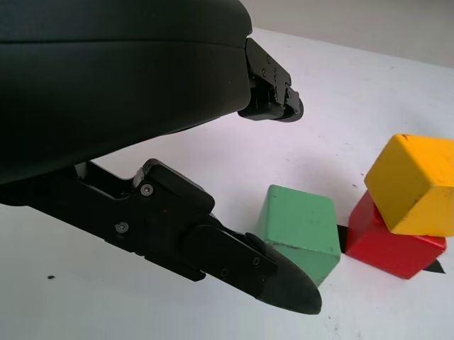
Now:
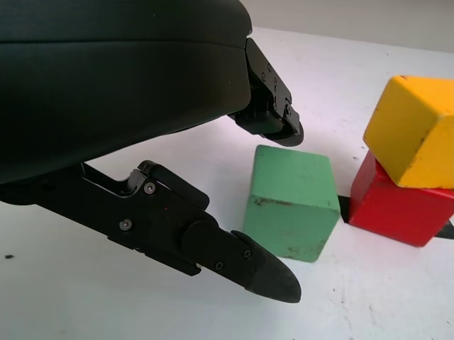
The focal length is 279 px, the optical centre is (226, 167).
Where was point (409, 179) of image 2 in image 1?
[402, 229]
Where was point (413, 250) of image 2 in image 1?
[401, 281]
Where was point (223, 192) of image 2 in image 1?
[233, 218]
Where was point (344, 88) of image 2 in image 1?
[348, 108]
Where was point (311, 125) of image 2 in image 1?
[314, 149]
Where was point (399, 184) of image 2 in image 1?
[392, 231]
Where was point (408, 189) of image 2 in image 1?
[401, 235]
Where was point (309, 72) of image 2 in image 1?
[316, 90]
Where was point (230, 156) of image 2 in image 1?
[239, 180]
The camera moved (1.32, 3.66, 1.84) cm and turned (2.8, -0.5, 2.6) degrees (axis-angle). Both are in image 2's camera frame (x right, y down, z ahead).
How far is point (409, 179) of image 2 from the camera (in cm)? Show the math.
Same point in image 1: (402, 229)
Lens distortion: small
Without the rotation = (402, 229) rotated by (-2.8, 0.5, -2.6) degrees = (410, 236)
Parallax in y = 236 - 179 = 57 px
Pixels from centre = 236 - 167 = 69 px
Depth = (focal length · move down - pixels from centre · move ahead) / parallax = (279 · 3.66 - 69 · 1.84) / 57 = (1021.14 - 126.96) / 57 = 894.18 / 57 = 15.7 cm
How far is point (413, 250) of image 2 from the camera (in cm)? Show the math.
Same point in image 1: (401, 281)
Lens distortion: small
Without the rotation = (401, 281) rotated by (-2.8, 0.5, -2.6) degrees = (414, 290)
Parallax in y = 290 - 250 = 40 px
Pixels from centre = 290 - 167 = 123 px
Depth = (focal length · move down - pixels from centre · move ahead) / parallax = (279 · 3.66 - 123 · 1.84) / 40 = (1021.14 - 226.32) / 40 = 794.82 / 40 = 19.9 cm
